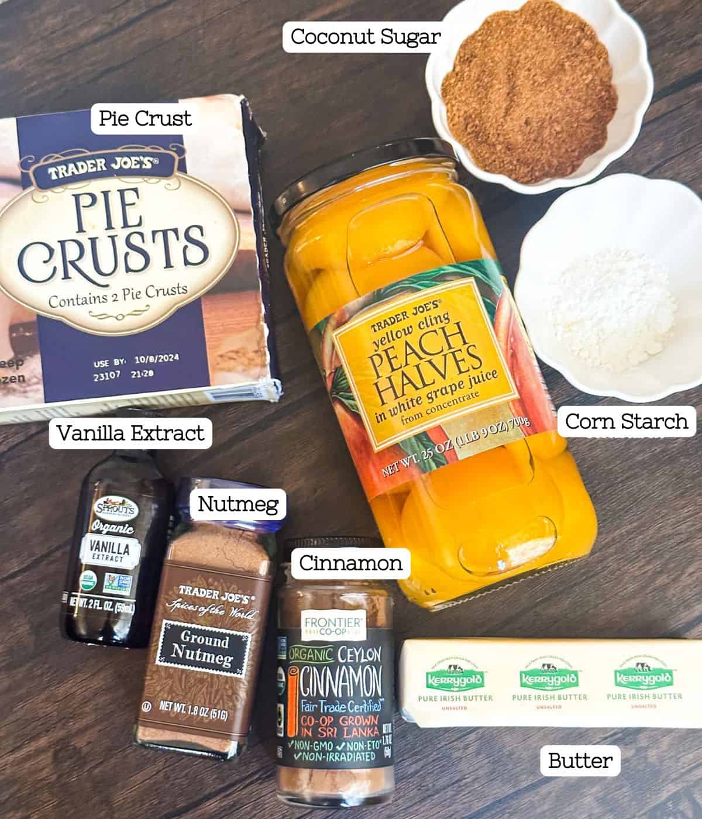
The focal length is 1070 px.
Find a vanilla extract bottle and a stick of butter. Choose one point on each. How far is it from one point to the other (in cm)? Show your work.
Vanilla extract bottle: at (116, 551), depth: about 42.3 cm
Stick of butter: at (551, 681), depth: about 43.0 cm
Gap across the image: about 18.0 cm
Depth gap = 43.0 - 42.3 = 0.7 cm
Total distance = sqrt(gap across the image^2 + depth gap^2) = sqrt(18.0^2 + 0.7^2) = 18.0 cm
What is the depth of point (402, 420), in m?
0.41
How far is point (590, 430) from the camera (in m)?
0.44
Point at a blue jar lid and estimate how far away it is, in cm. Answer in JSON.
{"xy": [222, 484], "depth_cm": 42.1}
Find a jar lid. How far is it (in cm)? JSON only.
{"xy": [355, 168], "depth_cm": 40.4}
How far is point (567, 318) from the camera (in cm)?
41.7
